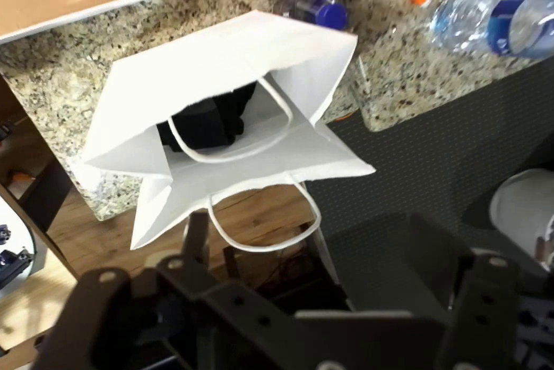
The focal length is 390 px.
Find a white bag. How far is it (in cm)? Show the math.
Position in the image: (270, 49)
Edge pixels: (81, 156), (322, 122)
Apparent size = sqrt((322 - 81)**2 + (156 - 122)**2) = 243 px
Real size ~ 21.8 cm
Depth = focal length * real size / apparent size = 390 * 21.8 / 243 = 35.0 cm
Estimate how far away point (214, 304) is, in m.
0.090
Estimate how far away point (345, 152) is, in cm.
33.9
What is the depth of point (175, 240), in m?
1.728
